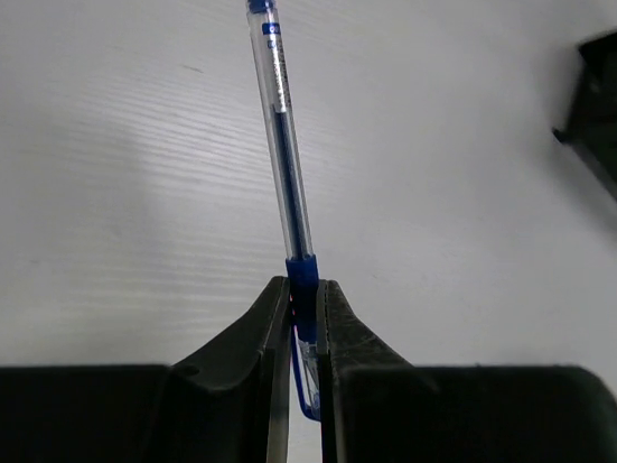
Camera-wise, the spot at pixel (x=457, y=297) or the spot at pixel (x=547, y=294), which is closer? Answer in JSON.
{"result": "spot at pixel (x=457, y=297)"}
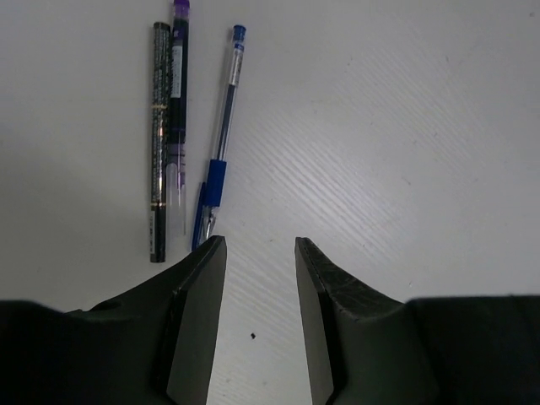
Camera-wise, the spot at pixel (x=94, y=278) or the spot at pixel (x=523, y=54), which is closer? Answer in JSON.
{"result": "spot at pixel (x=94, y=278)"}
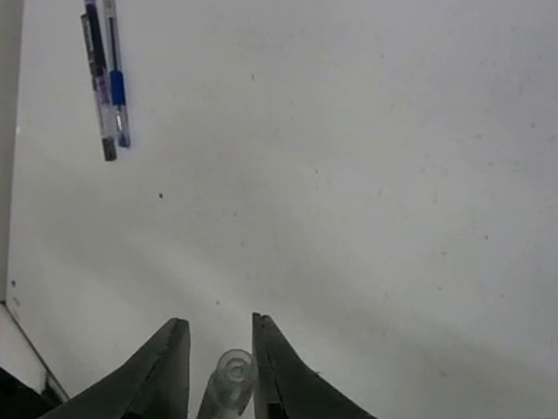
Camera-wise, the spot at pixel (x=510, y=198) or the spot at pixel (x=383, y=294), which is closer? Answer in JSON.
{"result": "spot at pixel (x=510, y=198)"}
